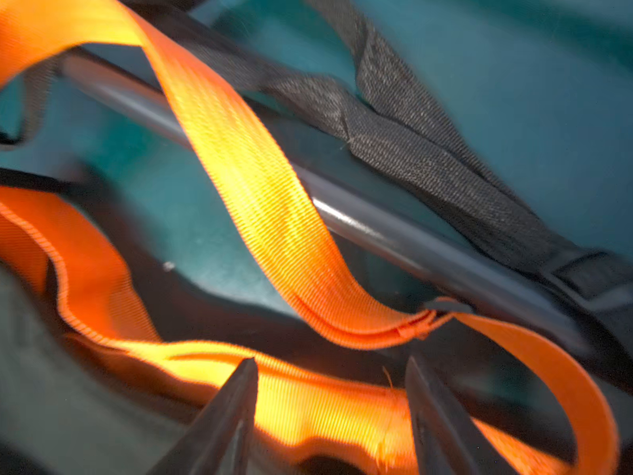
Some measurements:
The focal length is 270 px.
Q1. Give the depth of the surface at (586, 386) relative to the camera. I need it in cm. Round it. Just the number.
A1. 9

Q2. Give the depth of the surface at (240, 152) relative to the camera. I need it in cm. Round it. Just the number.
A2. 9

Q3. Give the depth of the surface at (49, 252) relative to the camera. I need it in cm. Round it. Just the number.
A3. 12

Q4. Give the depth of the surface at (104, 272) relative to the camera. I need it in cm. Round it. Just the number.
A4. 14

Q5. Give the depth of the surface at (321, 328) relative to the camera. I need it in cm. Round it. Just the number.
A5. 10

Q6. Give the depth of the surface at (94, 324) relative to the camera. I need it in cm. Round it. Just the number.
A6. 12

